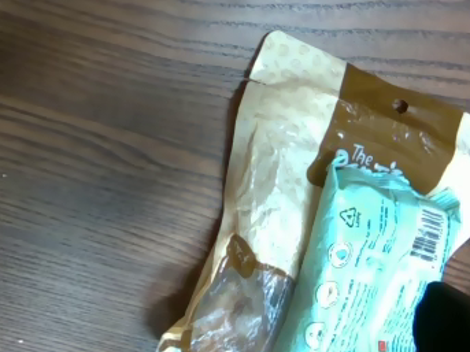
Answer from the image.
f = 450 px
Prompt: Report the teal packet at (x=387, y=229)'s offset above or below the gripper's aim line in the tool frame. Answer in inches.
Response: down: 2.0 in

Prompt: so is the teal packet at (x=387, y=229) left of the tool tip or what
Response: no

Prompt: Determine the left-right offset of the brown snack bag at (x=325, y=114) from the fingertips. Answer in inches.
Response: right: 2.8 in

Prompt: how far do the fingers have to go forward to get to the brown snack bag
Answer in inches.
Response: roughly 5.1 in

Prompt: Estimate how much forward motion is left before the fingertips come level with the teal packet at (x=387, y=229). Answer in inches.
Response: roughly 3.8 in

